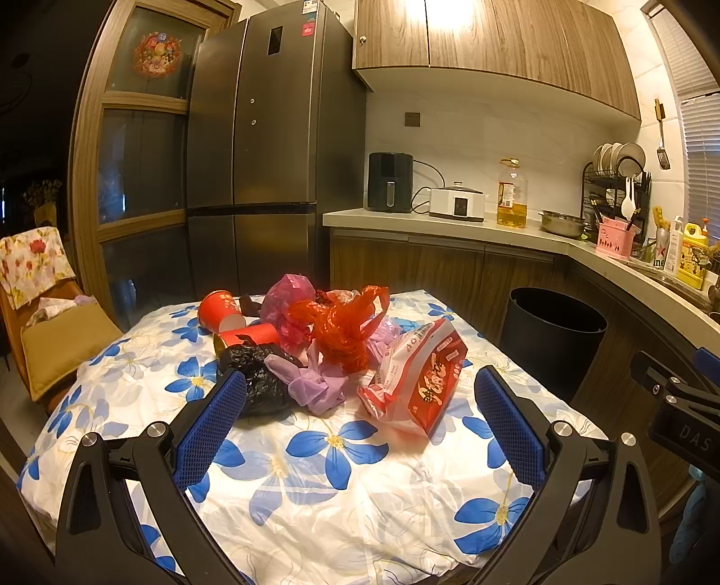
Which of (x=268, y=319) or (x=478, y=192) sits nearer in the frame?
(x=268, y=319)

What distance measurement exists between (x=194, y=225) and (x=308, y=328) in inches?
43.63

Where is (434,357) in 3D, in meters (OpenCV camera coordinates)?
(0.096, 0.080, 0.335)

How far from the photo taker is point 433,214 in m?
1.24

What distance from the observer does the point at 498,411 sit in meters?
0.09

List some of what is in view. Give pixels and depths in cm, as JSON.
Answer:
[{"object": "worktop", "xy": [315, 504], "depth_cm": 18.8}]

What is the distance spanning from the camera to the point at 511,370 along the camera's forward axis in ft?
1.29

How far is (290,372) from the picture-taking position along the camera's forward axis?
28.6cm

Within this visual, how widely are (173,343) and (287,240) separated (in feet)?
2.32

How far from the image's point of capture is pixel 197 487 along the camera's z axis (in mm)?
174

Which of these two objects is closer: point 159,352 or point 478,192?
point 159,352

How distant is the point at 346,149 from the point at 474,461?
1.31 metres

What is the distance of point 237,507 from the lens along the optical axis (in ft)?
0.55

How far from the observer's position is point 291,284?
381 millimetres

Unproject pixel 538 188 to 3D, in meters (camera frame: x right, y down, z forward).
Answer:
(1.015, -0.595, 1.244)

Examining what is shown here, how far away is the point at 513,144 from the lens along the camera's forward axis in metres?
1.21

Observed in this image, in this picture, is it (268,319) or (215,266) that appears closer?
(268,319)

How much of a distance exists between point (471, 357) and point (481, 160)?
1.31 metres
